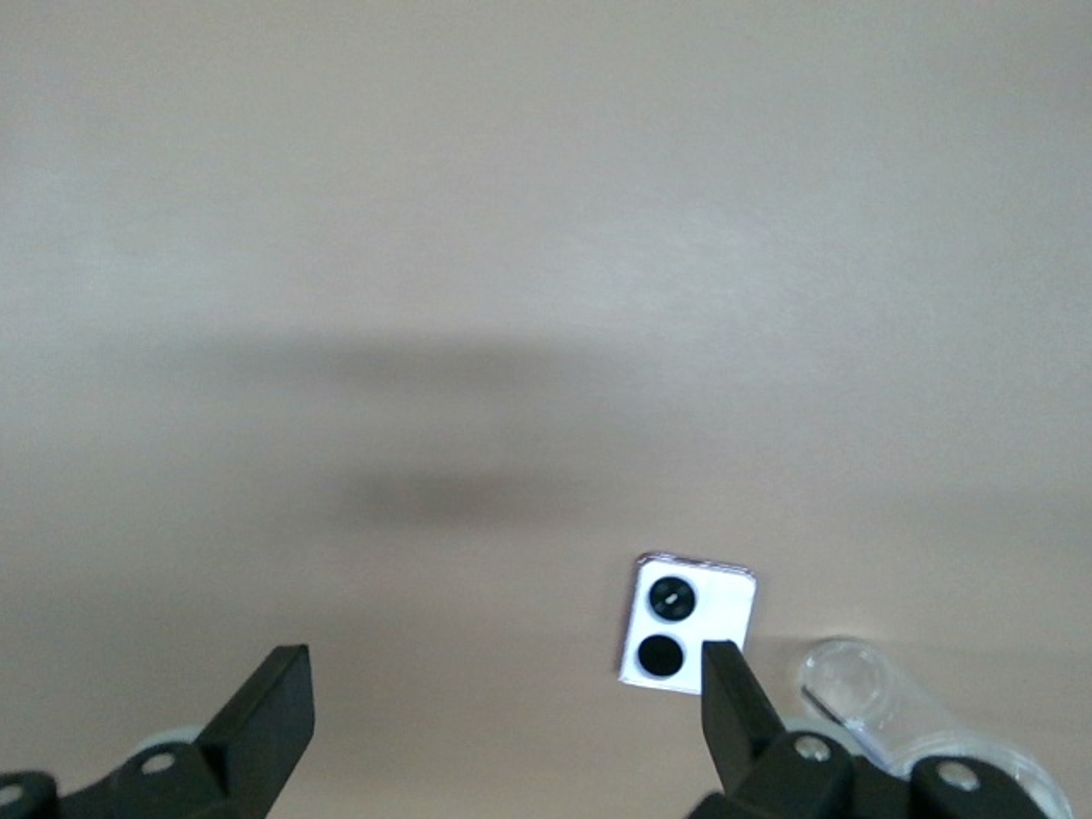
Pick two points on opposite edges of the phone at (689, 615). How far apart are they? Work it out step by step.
Physical span: about 8.7 cm
Edge pixels: (676, 691), (699, 562)
Span in pixels = sqrt((699 - 676)^2 + (691 - 562)^2) = 131 px
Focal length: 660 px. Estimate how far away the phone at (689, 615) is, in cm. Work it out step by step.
Depth = focal length * physical span / span in pixels = 660 * 8.7 / 131 = 43.8 cm
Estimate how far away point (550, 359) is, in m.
0.417
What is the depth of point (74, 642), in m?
0.458
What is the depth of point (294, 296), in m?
0.418
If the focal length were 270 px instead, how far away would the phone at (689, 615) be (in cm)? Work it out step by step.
Depth = focal length * physical span / span in pixels = 270 * 8.7 / 131 = 17.9 cm
